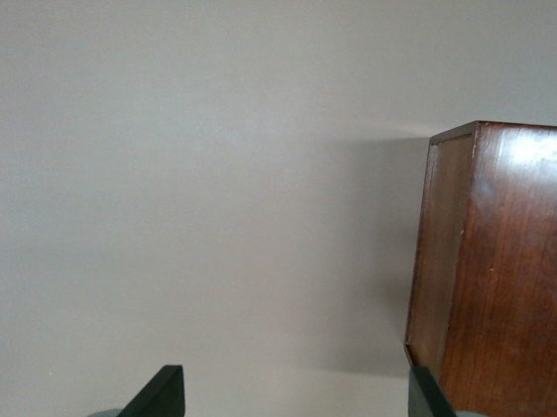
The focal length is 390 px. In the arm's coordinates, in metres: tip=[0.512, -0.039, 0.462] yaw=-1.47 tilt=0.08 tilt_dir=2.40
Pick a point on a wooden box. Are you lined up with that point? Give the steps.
Wooden box: at (520, 321)
Where the gripper would land: (331, 239)
Offset right in the image: about 0.212 m
Offset up in the image: about -0.064 m
Image right, in the arm's axes = (cos(yaw), sin(yaw)) = (cos(-1.47), sin(-1.47)) = (0.101, -0.995)
Image up, in the arm's axes = (-sin(yaw), cos(yaw)) = (0.995, 0.101)
Move = offset right * image right + offset up * image up = 0.212 * (0.101, -0.995) + (-0.064) * (0.995, 0.101) = (-0.042, -0.217) m
Target = tip + move = (0.512, -0.039) + (-0.042, -0.217) = (0.470, -0.256) m
Distance to move = sqrt((-0.042)^2 + (-0.217)^2) = 0.221 m
Lined up (within 0.02 m)? 0.221 >= 0.02, so no
